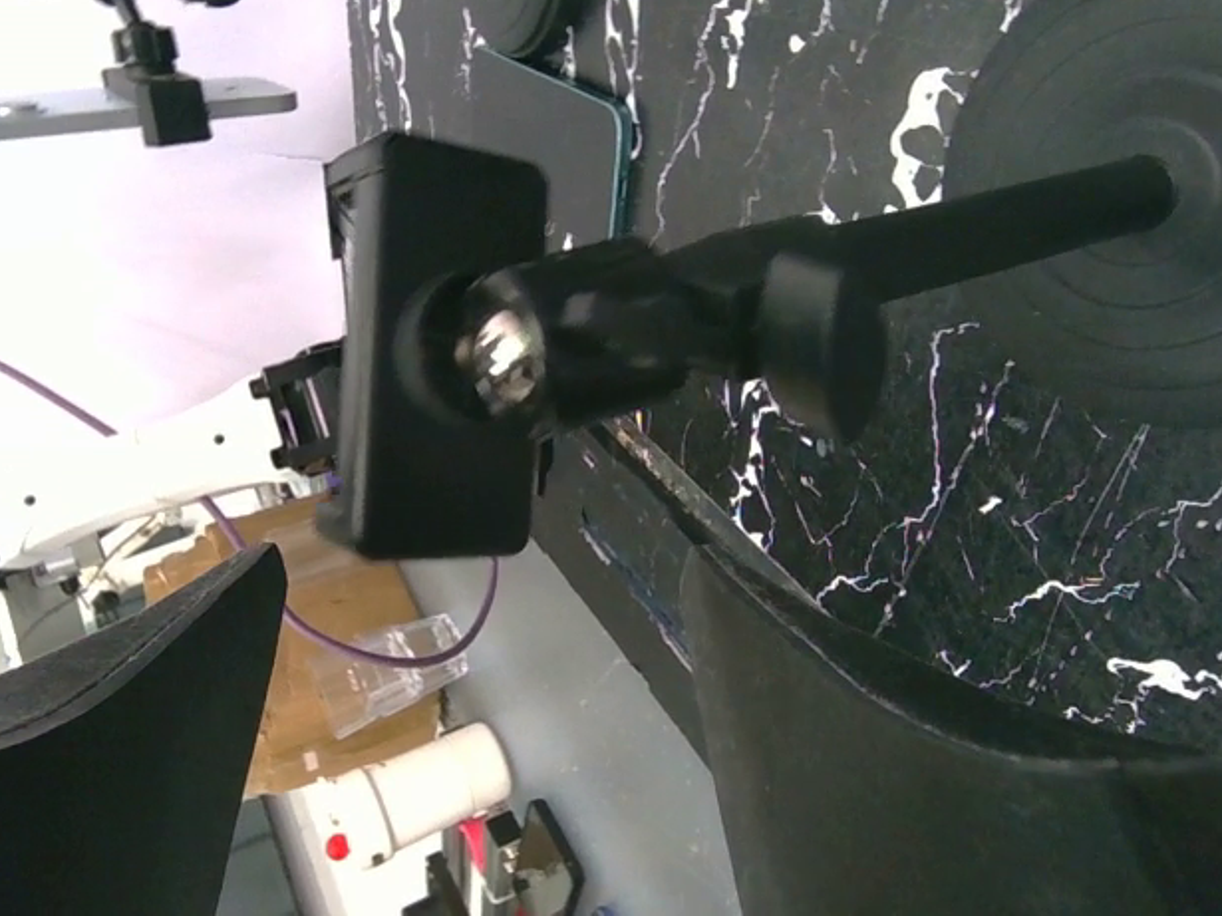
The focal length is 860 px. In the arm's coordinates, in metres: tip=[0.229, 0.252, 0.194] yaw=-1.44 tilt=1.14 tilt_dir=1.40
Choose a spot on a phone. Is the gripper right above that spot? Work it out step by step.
Phone: pixel (545, 122)
Spot straight below the gripper: (1104, 368)
Gap right in the image ≈ -0.294 m
Gap up in the image ≈ -0.005 m (measured parallel to the ground, though from here the point appears above the landing spot)
Image right, in the arm's axes = (cos(yaw), sin(yaw)) = (cos(-1.44), sin(-1.44)) = (0.130, -0.991)
Image up, in the arm's axes = (-sin(yaw), cos(yaw)) = (0.991, 0.130)
Move = gap right × image right + gap up × image up = -0.294 × (0.130, -0.991) + (-0.005) × (0.991, 0.130) = (-0.043, 0.291) m
Target = tip + move = (0.229, 0.252) + (-0.043, 0.291) = (0.186, 0.543) m
Length of the move = √((-0.043)² + 0.291²) = 0.294 m
Lined up (within 0.02 m)? 0.294 ≥ 0.02, so no
